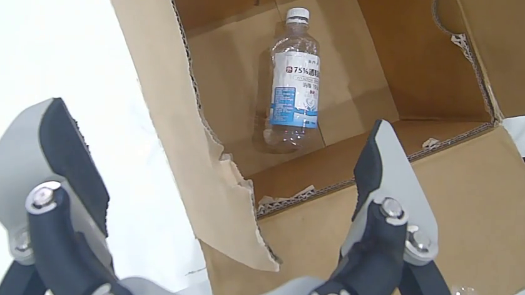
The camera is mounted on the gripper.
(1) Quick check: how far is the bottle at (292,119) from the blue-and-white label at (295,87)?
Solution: I get 1.5 in.
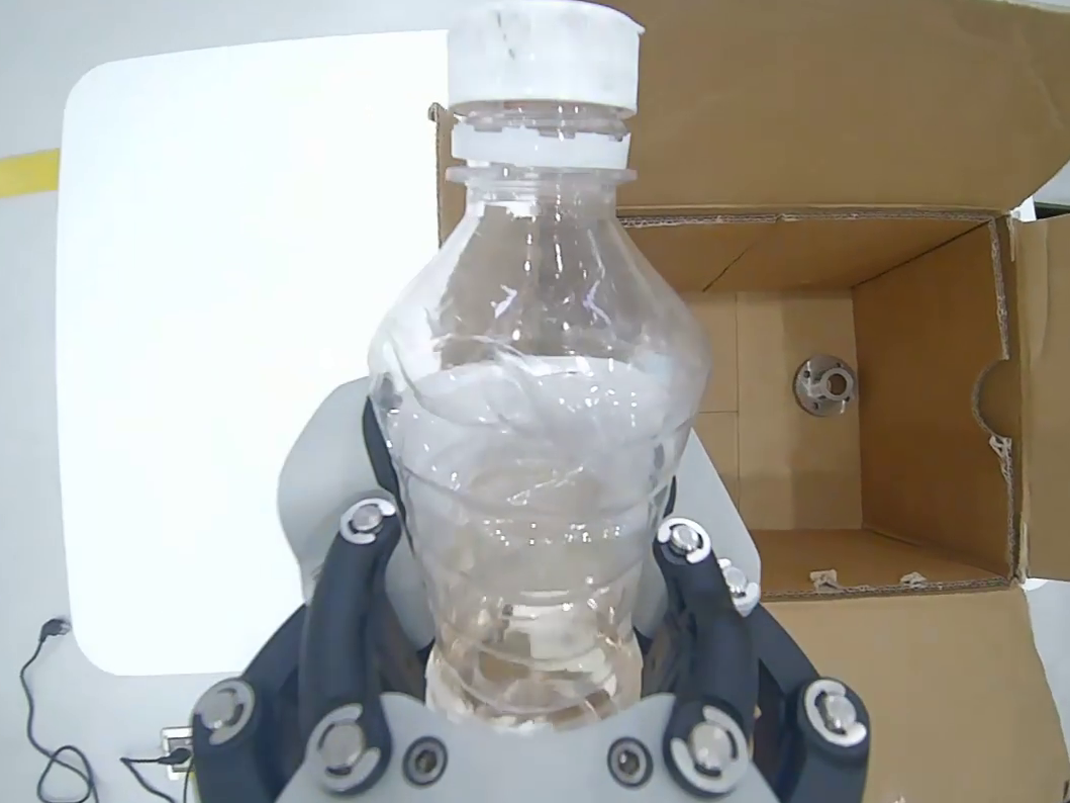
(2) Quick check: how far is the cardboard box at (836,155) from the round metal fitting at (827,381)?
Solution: I get 10.0 in.
